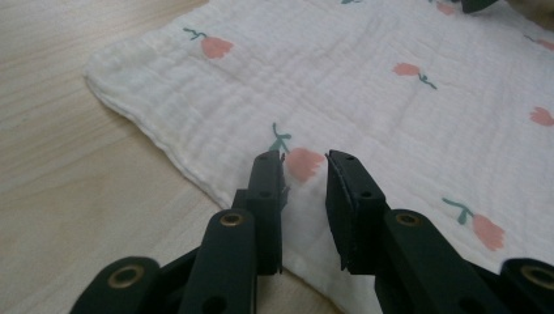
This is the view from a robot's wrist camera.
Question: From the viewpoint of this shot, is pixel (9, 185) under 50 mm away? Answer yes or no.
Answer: no

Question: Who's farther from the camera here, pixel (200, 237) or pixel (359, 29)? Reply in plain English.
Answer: Pixel (359, 29) is further away.

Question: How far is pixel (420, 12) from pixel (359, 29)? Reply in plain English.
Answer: Around 65 mm, point to point.

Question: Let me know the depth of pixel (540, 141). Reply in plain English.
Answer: 165 mm.

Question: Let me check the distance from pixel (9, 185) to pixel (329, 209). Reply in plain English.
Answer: Roughly 115 mm in a straight line.

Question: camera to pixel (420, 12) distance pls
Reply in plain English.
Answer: Approximately 214 mm.

